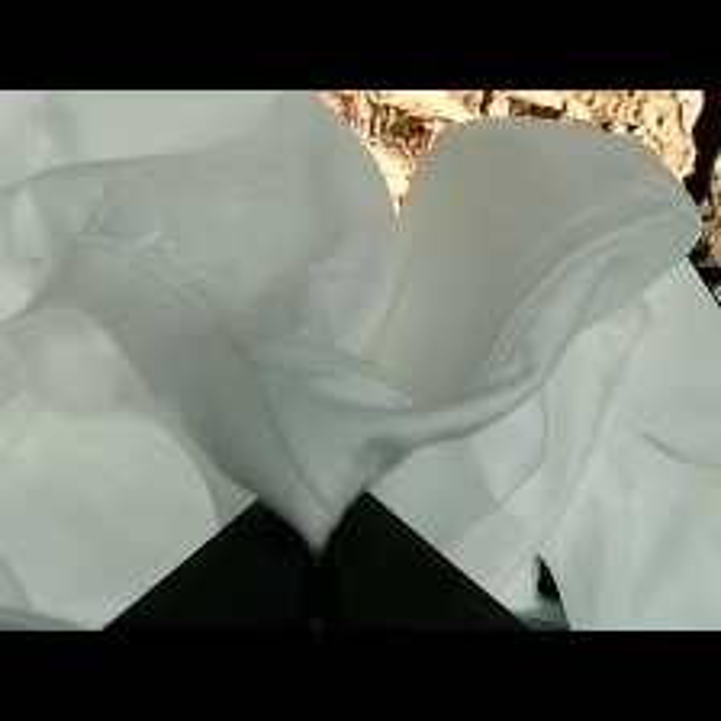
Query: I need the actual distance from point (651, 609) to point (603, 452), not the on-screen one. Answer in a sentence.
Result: I'd say 9.1 centimeters.
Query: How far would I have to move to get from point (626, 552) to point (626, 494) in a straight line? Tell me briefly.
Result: approx 3.2 centimeters
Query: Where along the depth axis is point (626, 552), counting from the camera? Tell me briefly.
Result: 38.7 centimeters from the camera.
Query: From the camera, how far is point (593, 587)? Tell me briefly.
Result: About 39.2 centimeters from the camera.
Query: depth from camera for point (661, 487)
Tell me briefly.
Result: Maybe 38.0 centimeters.
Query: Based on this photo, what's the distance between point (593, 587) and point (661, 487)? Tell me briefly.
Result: approx 6.3 centimeters
